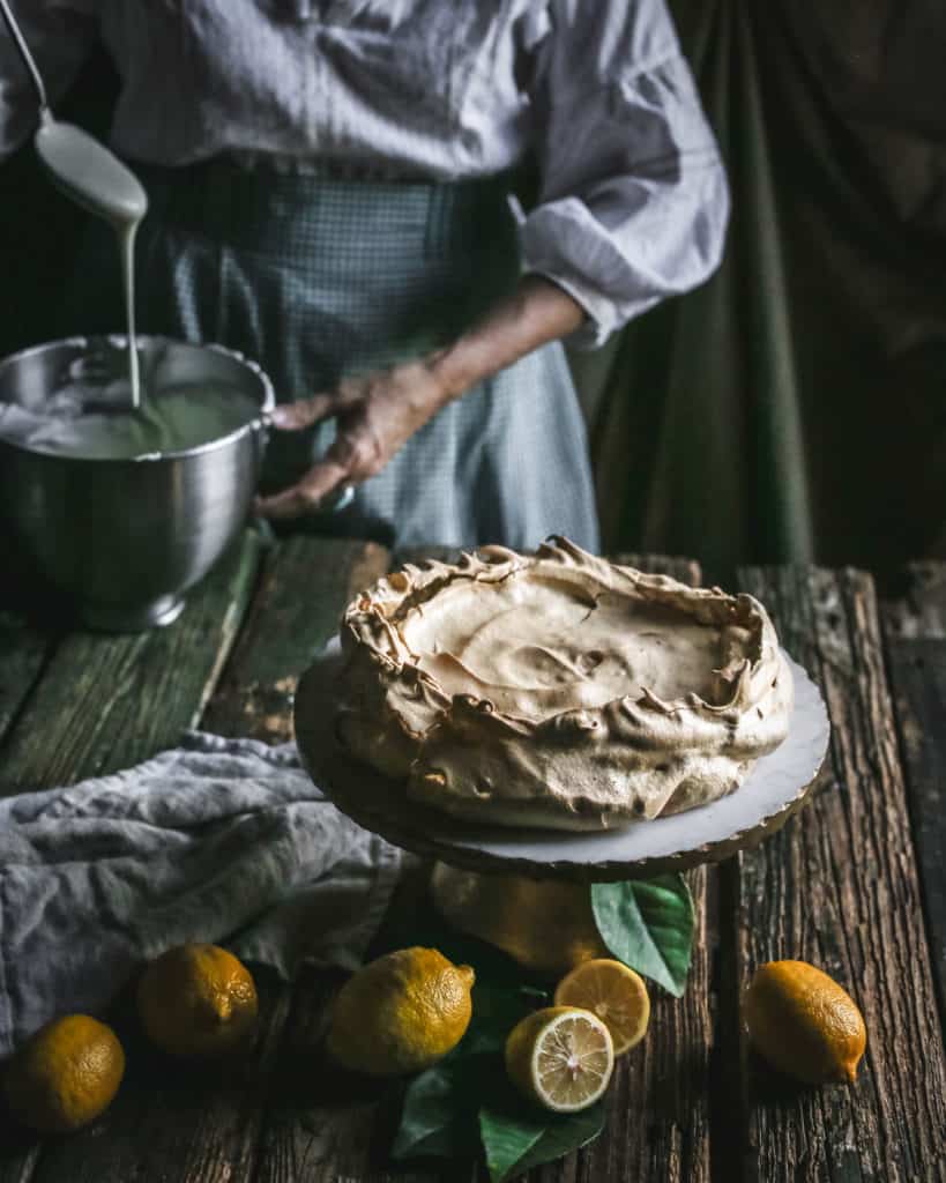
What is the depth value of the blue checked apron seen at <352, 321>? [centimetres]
171 cm.
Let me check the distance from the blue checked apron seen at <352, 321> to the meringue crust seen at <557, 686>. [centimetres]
62 cm.
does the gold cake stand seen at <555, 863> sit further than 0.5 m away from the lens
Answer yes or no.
Yes.
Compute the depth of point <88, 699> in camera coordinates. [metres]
1.45 m.
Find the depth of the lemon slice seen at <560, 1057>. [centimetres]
111 cm.
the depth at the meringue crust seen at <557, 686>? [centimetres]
117 cm.
